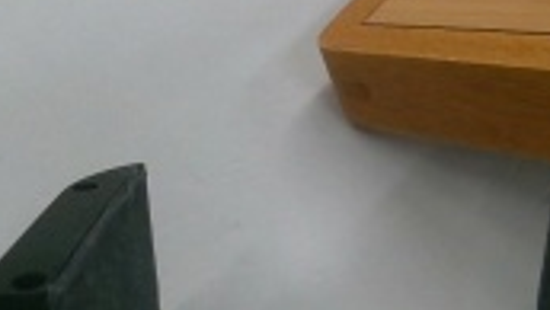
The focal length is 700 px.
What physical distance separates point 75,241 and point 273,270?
0.186 feet

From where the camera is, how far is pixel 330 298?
5.01 inches

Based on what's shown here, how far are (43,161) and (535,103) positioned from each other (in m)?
0.094

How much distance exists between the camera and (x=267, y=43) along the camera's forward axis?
16.1 cm

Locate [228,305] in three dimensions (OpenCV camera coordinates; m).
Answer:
(-0.008, 0.028, 0.126)

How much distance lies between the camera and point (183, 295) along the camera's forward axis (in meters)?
0.126

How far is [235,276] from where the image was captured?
0.129m

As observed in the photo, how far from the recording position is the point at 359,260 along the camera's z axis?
13.2cm

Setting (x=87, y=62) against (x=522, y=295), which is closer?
(x=522, y=295)

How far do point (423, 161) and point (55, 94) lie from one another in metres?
0.078

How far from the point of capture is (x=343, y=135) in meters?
0.148

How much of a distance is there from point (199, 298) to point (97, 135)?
42 millimetres

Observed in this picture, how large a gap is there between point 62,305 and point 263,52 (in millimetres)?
98

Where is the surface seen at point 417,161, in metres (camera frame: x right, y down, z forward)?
(0.030, 0.002, 0.146)

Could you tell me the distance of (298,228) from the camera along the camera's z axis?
0.444ft

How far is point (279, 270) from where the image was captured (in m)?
0.130

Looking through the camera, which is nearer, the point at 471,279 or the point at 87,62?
the point at 471,279

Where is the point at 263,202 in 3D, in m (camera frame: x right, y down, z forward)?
(-0.002, 0.010, 0.138)

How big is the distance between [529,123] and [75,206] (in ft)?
0.256

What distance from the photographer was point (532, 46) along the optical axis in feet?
0.393
